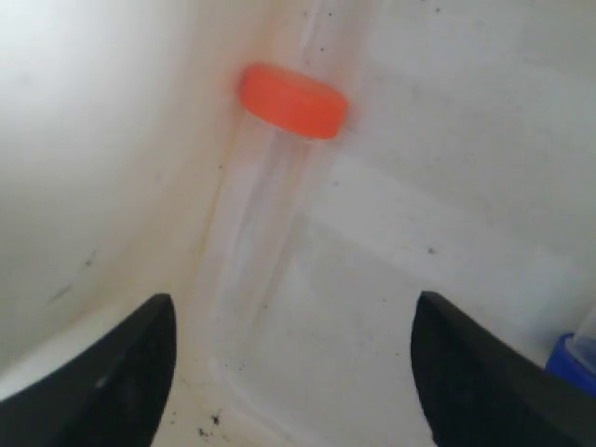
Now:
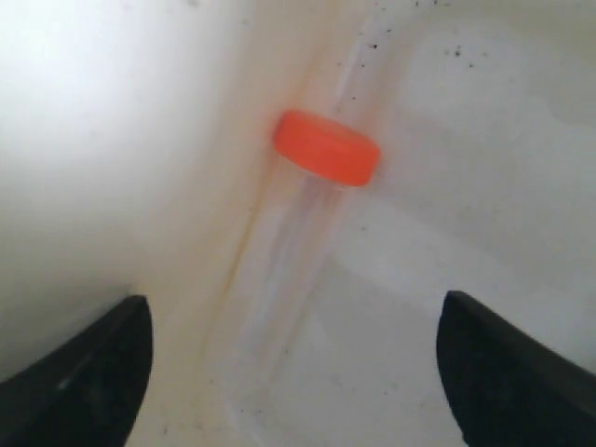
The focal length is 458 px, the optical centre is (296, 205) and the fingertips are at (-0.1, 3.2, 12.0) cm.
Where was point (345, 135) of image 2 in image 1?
[312, 88]
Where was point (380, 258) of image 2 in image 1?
[352, 213]
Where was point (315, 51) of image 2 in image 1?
[278, 0]
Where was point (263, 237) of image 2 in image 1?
[234, 194]
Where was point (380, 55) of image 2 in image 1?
[348, 4]
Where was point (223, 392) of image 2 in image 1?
[206, 348]
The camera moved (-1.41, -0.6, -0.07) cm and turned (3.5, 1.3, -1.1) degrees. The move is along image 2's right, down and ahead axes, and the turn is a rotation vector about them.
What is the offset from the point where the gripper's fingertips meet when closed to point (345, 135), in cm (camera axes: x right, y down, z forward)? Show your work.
Same point in image 1: (312, 88)
Lens distortion: small
With the camera's turn undone = (312, 88) rotated by (-3.5, -1.3, 1.1) degrees = (303, 118)
Parallax in x = 303 - 345 = -42 px
Pixels from centre = 303 - 296 = 7 px
Depth = (focal length × move right - pixels from centre × move ahead) / parallax = (458 × (-1.41) - 7 × (-0.07)) / (-42) = (-645.78 - (-0.49)) / (-42) = -645.29 / (-42) = 15.4 cm
Right of the camera = (x - centre x) × depth / focal length = (345 - 296) × 15.4 / 458 = 1.6 cm
Down from the camera = (y - centre y) × depth / focal length = (135 - 205) × 15.4 / 458 = -2.4 cm
From the fingertips = (right, down, depth) - fingertips = (1.6, -2.4, 15.4) - (-0.1, 3.2, 12.0) = (1.7, -5.6, 3.4) cm
Would the fingertips close on that exact spot? no
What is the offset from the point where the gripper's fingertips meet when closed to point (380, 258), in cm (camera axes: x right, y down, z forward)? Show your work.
Same point in image 1: (352, 213)
Lens distortion: small
With the camera's turn undone = (352, 213) rotated by (-3.5, -1.3, 1.1) degrees = (341, 242)
Parallax in x = 341 - 380 = -39 px
Pixels from centre = 341 - 296 = 45 px
Depth = (focal length × move right - pixels from centre × move ahead) / parallax = (458 × (-1.41) - 45 × (-0.07)) / (-39) = (-645.78 - (-3.15)) / (-39) = -642.63 / (-39) = 16.5 cm
Right of the camera = (x - centre x) × depth / focal length = (380 - 296) × 16.5 / 458 = 3.0 cm
Down from the camera = (y - centre y) × depth / focal length = (258 - 205) × 16.5 / 458 = 1.9 cm
From the fingertips = (right, down, depth) - fingertips = (3.0, 1.9, 16.5) - (-0.1, 3.2, 12.0) = (3.1, -1.3, 4.5) cm
Would the fingertips close on that exact spot? no
